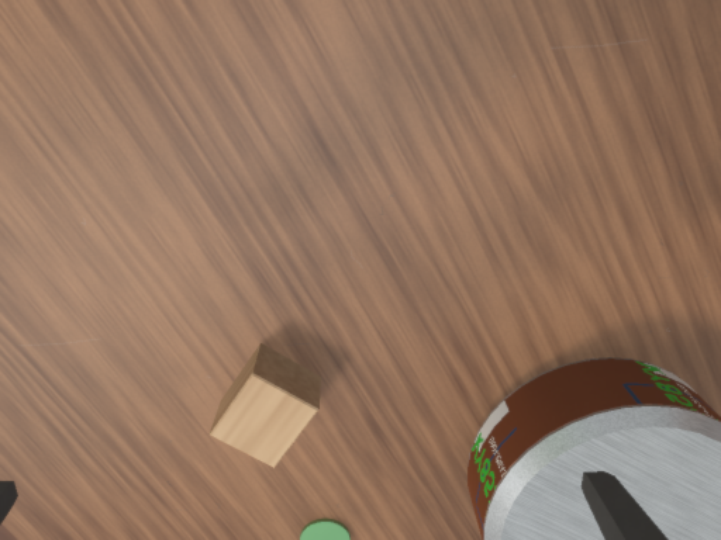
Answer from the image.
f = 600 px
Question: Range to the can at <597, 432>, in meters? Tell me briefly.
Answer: I'd say 0.164 m.

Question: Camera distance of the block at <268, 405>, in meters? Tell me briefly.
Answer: Its depth is about 0.176 m.

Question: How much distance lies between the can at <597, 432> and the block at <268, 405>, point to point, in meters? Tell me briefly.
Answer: The distance is about 0.093 m.

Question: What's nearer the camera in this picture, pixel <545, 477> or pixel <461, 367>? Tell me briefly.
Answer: Pixel <545, 477>, by the look of it.

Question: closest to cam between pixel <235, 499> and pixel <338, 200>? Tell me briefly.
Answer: That's pixel <338, 200>.

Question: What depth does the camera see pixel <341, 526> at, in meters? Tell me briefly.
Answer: It's 0.216 m away.

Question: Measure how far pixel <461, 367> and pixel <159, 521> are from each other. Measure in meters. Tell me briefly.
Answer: ~0.122 m

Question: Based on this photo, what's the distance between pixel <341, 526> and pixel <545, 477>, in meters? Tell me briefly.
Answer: About 0.083 m.

